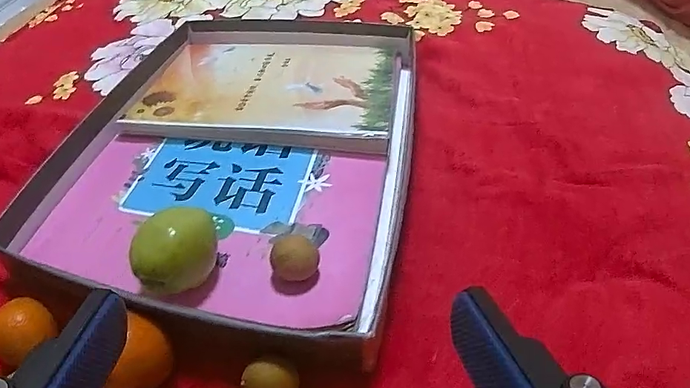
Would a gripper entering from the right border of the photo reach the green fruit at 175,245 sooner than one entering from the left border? no
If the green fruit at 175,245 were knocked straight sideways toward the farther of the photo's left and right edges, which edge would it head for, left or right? right
